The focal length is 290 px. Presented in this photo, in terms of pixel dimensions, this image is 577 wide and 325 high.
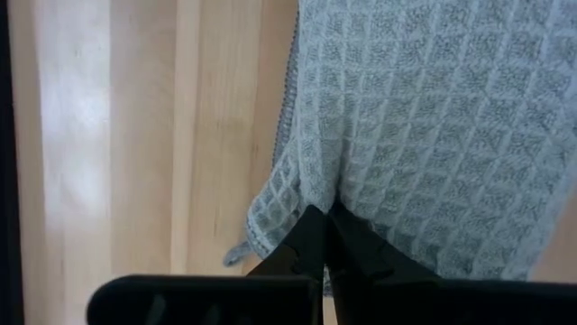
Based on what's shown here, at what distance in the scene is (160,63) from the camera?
0.131 metres

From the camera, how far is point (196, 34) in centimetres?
12.3

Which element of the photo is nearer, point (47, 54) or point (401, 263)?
point (401, 263)

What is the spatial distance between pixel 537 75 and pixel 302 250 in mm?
78

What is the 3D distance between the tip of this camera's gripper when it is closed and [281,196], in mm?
16

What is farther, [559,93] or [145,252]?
[145,252]

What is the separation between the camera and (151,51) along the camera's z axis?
5.21 inches

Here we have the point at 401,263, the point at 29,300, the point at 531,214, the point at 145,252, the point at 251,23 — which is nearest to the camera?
the point at 401,263

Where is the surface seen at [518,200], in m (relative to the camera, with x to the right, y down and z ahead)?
(0.066, 0.010, 0.084)

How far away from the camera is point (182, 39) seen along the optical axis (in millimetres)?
126

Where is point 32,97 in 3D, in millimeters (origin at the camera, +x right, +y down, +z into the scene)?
(-150, -39, 167)

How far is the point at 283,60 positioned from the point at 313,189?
5.2 centimetres

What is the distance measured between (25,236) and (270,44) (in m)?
0.204

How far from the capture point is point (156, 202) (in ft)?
0.471

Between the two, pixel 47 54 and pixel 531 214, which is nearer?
pixel 531 214

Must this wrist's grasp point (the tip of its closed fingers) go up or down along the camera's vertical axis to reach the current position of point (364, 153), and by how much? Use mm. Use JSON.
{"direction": "up", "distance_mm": 23}

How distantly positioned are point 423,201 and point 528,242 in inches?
1.24

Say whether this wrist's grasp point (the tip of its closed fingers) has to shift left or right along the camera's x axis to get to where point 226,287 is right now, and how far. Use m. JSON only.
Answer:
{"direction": "left", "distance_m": 0.018}

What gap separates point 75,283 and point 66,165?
0.073 meters

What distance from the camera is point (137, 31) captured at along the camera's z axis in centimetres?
13.4

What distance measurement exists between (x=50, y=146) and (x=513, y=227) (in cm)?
22.3

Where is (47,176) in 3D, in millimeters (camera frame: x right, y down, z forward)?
(-145, 6, 172)

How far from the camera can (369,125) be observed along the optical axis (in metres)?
0.091

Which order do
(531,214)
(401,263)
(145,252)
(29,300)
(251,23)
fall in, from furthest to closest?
(29,300) → (145,252) → (251,23) → (531,214) → (401,263)

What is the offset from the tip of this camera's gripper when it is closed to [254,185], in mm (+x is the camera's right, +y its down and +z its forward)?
(-26, -11, 15)

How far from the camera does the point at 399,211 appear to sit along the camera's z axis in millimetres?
94

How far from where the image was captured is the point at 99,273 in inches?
6.57
